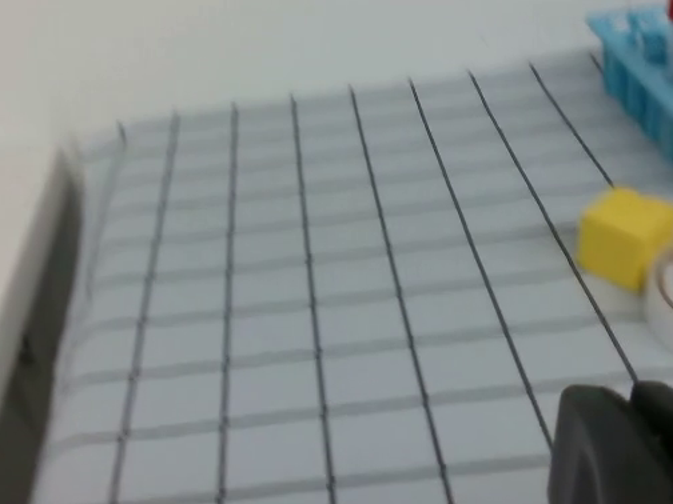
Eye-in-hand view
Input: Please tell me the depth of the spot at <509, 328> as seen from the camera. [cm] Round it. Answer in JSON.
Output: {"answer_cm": 42}
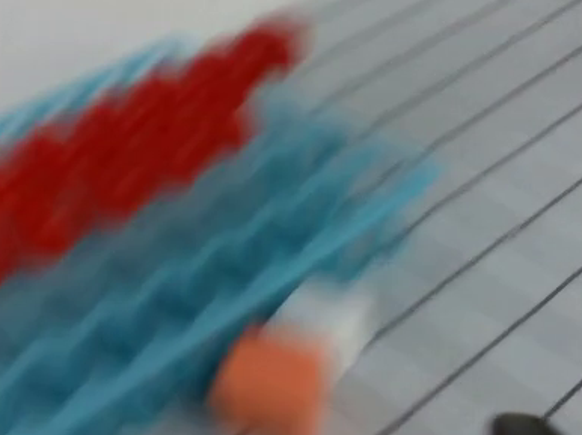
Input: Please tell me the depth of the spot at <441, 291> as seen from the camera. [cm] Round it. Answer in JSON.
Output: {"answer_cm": 47}
